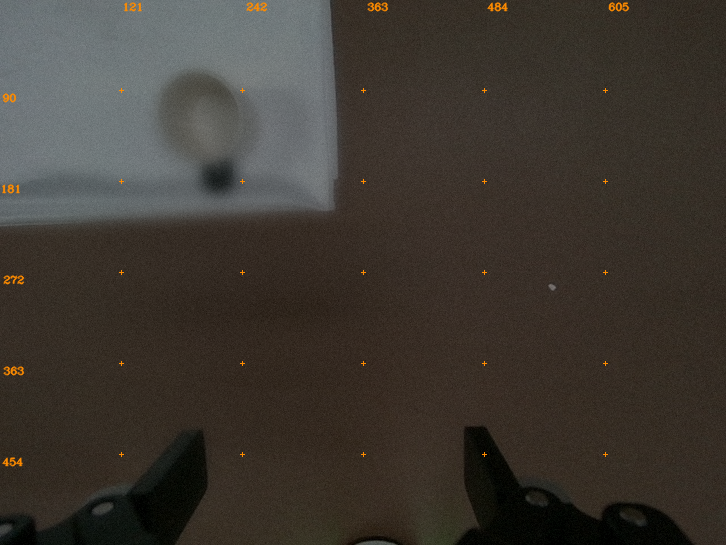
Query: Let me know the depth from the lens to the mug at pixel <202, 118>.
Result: 53.5 cm.
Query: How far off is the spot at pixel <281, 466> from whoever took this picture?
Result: 64.5 cm.
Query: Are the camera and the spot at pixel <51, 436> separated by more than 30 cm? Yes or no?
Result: Yes.
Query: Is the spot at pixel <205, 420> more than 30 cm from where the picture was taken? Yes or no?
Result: Yes.
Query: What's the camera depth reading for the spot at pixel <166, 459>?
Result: 12.7 cm.
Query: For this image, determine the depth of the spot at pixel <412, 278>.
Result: 57.3 cm.
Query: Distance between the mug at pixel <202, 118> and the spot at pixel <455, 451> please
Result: 56.1 cm.
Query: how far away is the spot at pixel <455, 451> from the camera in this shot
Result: 62.8 cm.
